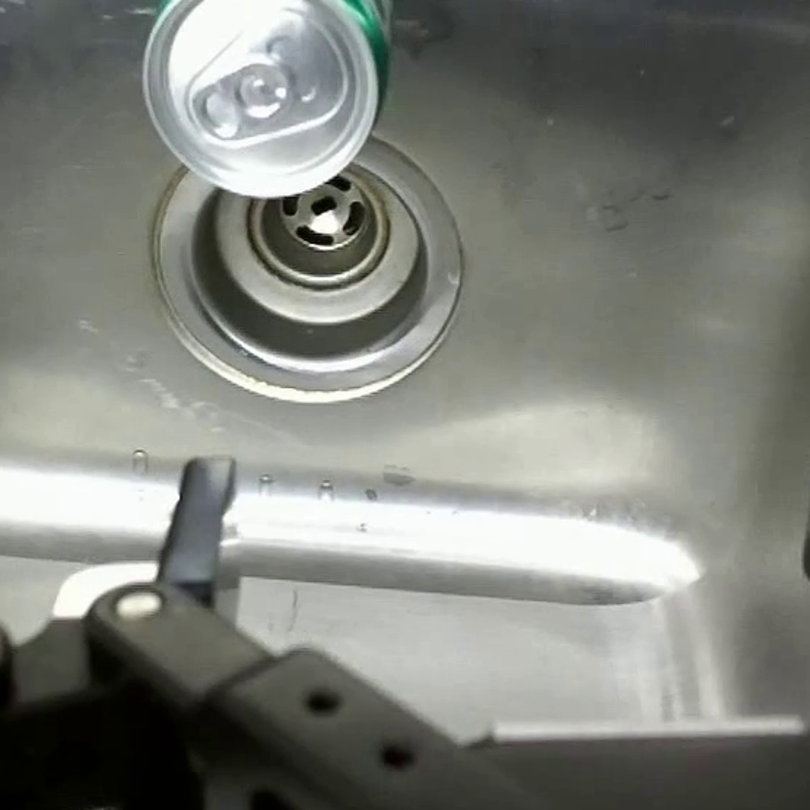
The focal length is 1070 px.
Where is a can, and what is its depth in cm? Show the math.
Location: (264, 48)
Edges: (153, 25), (387, 33)
Size in pixels = √((387 − 153)² + (33 − 25)²) = 234 px
Actual size ≈ 5.2 cm
Depth = focal length × actual size / size in pixels = 1070 × 5.2 / 234 = 23.8 cm
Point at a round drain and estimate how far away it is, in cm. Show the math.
Location: (310, 279)
Edges: (166, 302), (460, 252)
Size in pixels = √((460 − 166)² + (302 − 252)²) = 298 px
Actual size ≈ 11.4 cm
Depth = focal length × actual size / size in pixels = 1070 × 11.4 / 298 = 40.9 cm
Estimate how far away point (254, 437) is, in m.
0.437
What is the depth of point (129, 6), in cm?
34.0
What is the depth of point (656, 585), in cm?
41.2
